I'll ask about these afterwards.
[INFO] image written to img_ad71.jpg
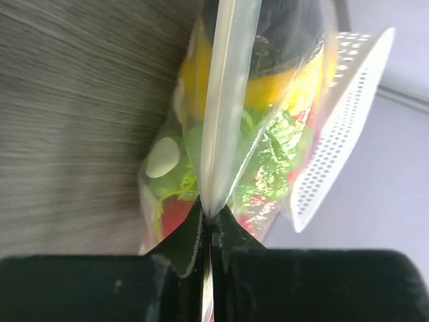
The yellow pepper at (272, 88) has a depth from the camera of 16.4cm.
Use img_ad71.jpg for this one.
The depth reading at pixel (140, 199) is 25.7cm.
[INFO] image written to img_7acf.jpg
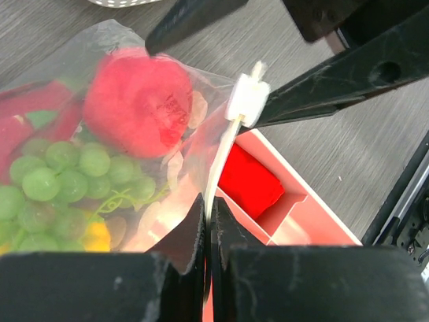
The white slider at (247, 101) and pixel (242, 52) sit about 30.5cm from each other.
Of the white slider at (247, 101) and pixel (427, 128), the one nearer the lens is the white slider at (247, 101).
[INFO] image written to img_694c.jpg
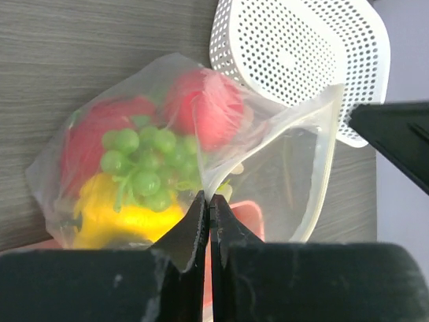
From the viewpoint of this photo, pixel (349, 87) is 59.4cm away.
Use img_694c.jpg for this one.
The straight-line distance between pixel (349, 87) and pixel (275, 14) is 21.2cm.
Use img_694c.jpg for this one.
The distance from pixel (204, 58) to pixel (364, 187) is 47.6cm.
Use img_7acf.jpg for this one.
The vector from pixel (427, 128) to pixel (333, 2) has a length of 51.0cm.
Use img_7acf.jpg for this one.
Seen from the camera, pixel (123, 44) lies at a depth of 32.0cm.
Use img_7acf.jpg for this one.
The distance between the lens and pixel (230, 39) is 37.8cm.
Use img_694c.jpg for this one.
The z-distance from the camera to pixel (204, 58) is 43.3cm.
